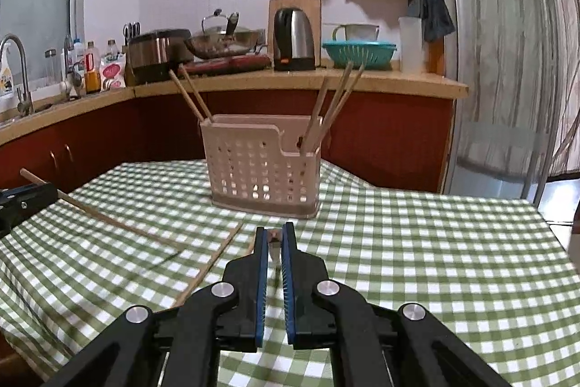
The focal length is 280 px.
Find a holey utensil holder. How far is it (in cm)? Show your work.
Position in the image: (256, 166)
Opposite edges: (260, 114), (260, 212)
Apparent span = 212 - 114 = 98 px
True span ~ 15.5 cm
Depth = focal length * true span / apparent span = 280 * 15.5 / 98 = 44.3 cm
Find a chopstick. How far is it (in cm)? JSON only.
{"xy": [204, 105], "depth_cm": 39.8}
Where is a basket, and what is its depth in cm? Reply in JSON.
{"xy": [377, 54], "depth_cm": 87.3}
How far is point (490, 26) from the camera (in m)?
0.988
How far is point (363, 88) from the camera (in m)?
0.655
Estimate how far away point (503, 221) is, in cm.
34.3
